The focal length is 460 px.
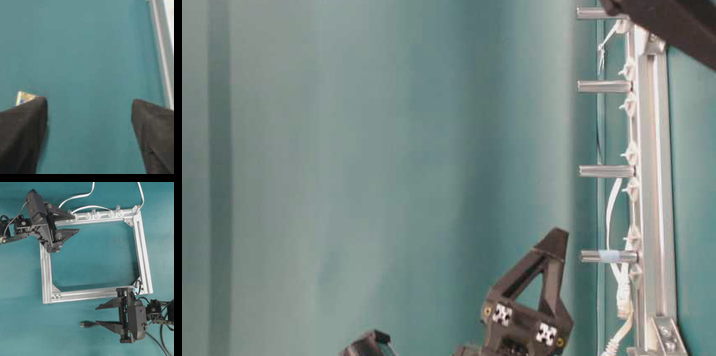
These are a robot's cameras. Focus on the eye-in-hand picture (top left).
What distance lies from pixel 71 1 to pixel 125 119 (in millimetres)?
94

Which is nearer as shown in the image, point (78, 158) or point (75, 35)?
point (78, 158)

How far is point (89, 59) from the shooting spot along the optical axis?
27.0cm

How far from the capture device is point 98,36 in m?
0.282

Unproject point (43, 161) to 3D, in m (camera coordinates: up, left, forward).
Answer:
(-0.037, 0.022, 0.228)

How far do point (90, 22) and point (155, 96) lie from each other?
0.065 m

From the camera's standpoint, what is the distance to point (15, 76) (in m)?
0.257

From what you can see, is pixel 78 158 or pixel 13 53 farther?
pixel 13 53

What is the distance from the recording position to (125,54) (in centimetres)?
27.6

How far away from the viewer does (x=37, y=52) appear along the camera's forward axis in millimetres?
269

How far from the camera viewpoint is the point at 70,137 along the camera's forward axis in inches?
9.34

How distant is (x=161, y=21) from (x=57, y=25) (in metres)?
0.064

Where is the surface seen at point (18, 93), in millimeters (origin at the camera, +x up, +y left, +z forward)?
(-4, 38, 250)

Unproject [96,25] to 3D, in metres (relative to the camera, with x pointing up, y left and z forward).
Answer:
(0.039, -0.006, 0.287)

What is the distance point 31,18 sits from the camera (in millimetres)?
285

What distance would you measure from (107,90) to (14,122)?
15.3 cm

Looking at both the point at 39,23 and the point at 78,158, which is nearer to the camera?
the point at 78,158

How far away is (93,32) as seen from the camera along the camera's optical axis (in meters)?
0.283

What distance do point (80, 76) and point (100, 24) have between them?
44 mm

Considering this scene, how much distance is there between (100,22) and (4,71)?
7.1 centimetres

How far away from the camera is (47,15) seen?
0.288 metres
